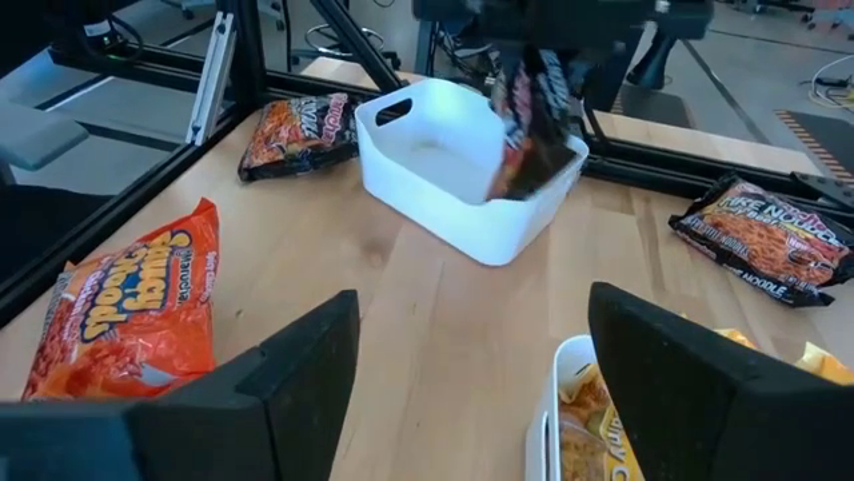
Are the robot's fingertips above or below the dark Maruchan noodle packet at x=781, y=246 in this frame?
Below

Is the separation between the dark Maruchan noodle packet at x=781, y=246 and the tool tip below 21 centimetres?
Nope

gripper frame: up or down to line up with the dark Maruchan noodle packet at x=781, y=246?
Down

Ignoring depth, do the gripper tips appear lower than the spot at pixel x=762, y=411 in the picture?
Nope

